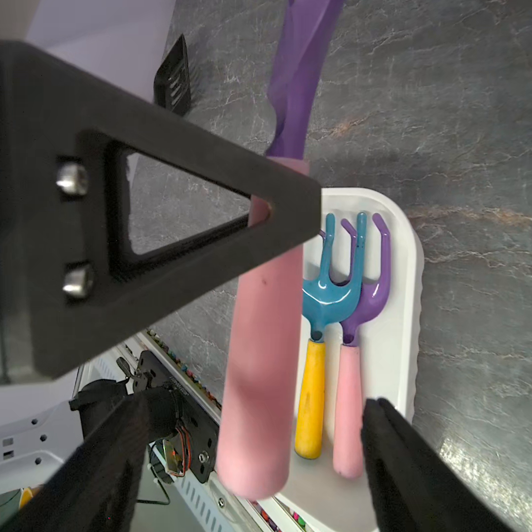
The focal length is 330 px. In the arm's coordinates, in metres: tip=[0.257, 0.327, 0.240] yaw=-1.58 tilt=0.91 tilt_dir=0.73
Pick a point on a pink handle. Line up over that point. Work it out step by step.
Pink handle: pixel (348, 410)
Going straight down, the gripper lands at: (256, 419)
Error right in the picture ≈ -0.071 m (measured in the arm's xy plane; from this camera angle, the point appears right of the landing spot)
Error up in the picture ≈ -0.061 m (measured in the arm's xy plane; from this camera angle, the point appears above the landing spot)
Picture right, in the arm's axes = (cos(yaw), sin(yaw)) = (cos(-1.58), sin(-1.58)) = (-0.009, -1.000)
Picture up, in the arm's axes = (-sin(yaw), cos(yaw)) = (1.000, -0.009)
Move = error right · picture right + error up · picture up = -0.071 · (-0.009, -1.000) + (-0.061) · (1.000, -0.009) = (-0.060, 0.072) m
Target = tip + move = (0.257, 0.327) + (-0.060, 0.072) = (0.197, 0.399) m
Distance to move = √((-0.060)² + 0.072²) = 0.094 m
Lined up before the move (within 0.02 m)? 0.094 ≥ 0.02, so no
